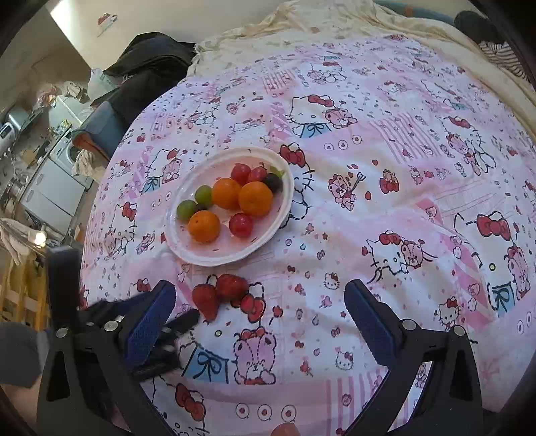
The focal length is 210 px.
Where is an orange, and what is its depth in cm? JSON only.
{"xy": [255, 197], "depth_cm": 25.0}
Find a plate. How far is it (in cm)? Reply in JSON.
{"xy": [227, 249], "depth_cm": 25.9}
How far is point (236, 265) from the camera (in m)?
0.244
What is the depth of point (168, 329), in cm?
14.8
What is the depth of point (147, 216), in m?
0.342
